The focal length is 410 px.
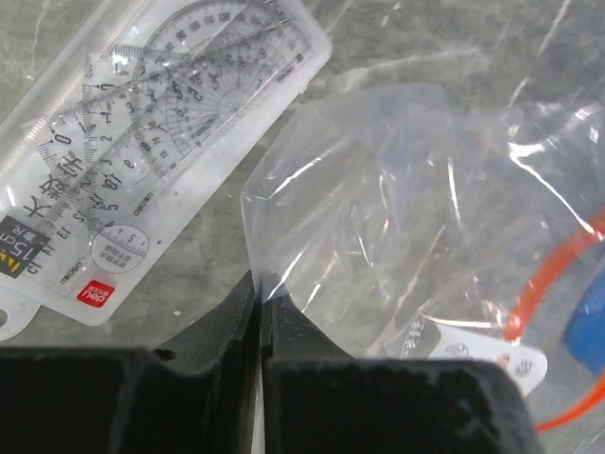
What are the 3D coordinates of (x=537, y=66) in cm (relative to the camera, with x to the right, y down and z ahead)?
(14.5, -9.9, 25.9)

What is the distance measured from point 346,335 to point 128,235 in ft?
0.504

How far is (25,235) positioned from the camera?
159 millimetres

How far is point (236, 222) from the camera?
20.6 cm

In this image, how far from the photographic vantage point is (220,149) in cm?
18.6

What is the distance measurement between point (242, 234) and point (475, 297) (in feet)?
0.677

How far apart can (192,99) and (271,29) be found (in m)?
0.046

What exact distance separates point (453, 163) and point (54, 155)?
0.718 feet

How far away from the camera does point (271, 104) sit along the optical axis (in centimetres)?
18.9

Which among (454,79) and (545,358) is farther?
(545,358)

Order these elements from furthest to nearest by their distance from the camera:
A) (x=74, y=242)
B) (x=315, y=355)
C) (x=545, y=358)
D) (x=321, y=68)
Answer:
(x=545, y=358), (x=321, y=68), (x=74, y=242), (x=315, y=355)

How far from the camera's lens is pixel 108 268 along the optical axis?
181mm

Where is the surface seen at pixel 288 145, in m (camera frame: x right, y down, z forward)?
(-0.007, -0.040, 0.203)

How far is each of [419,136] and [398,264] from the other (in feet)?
0.267

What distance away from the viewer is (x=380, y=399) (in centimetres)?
3.2

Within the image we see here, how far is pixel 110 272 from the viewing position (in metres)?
0.182

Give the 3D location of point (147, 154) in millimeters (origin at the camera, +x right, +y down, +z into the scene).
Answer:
(-66, -31, 171)

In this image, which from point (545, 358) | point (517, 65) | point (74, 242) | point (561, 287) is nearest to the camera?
point (74, 242)

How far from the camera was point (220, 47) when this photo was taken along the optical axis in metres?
0.169

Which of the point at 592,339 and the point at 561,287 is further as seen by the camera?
the point at 592,339

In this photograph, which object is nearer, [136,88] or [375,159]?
[136,88]

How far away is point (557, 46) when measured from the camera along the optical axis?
0.855 feet

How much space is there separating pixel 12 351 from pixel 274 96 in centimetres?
17.1
